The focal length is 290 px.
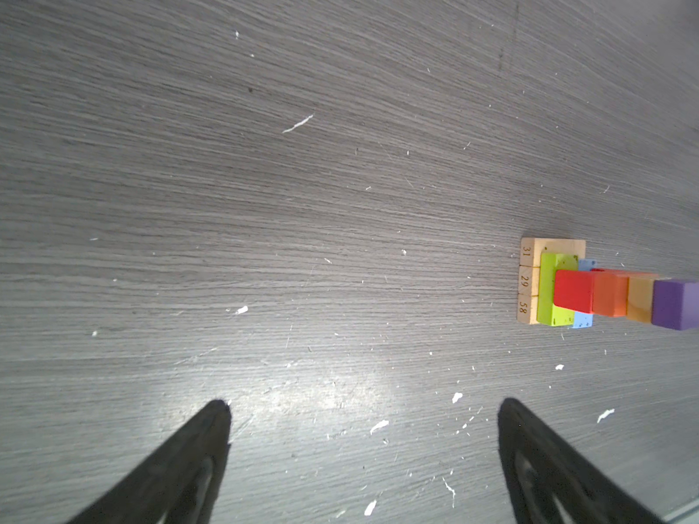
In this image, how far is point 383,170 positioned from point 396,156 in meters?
0.01

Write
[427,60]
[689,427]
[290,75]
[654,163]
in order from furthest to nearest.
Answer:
[689,427] > [654,163] > [427,60] > [290,75]

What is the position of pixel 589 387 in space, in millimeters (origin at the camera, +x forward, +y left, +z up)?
(324, -271, -132)

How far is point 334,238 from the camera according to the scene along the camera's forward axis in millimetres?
202

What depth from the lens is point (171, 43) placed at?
0.16 metres

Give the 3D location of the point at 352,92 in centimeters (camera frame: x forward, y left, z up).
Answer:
(19.8, -0.3, 10.9)

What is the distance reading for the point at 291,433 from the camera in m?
0.20

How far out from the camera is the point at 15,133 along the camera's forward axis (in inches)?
5.58

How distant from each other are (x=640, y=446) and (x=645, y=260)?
22.7 cm

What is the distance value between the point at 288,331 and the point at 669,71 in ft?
1.76

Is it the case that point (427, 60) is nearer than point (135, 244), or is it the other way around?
point (135, 244)

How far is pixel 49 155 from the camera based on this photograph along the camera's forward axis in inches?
5.78

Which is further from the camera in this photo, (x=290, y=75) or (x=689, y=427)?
(x=689, y=427)

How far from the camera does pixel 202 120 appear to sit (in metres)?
0.17

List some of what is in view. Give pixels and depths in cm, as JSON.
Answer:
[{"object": "red block", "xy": [573, 291], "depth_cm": 23.3}]

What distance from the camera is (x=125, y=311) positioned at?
164 mm

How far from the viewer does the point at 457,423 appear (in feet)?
0.84

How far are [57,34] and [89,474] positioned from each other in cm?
20.8
